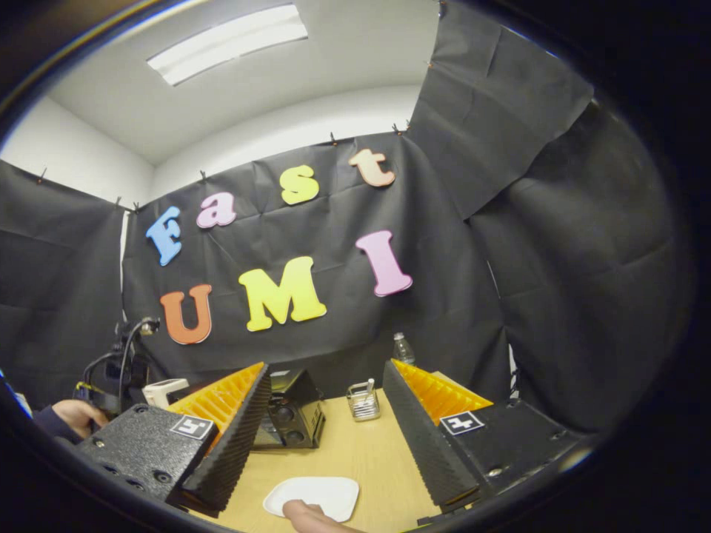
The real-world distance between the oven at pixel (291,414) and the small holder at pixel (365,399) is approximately 9.1 in.
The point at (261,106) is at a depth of 76.2 in.
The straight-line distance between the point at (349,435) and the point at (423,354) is 20.7 in.
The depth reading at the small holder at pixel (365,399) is 21.0 in.
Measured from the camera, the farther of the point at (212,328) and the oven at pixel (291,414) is the point at (212,328).
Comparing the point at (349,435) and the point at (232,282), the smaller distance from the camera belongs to the point at (349,435).
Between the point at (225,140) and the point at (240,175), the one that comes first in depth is the point at (240,175).
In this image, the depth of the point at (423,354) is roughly 34.4 in.
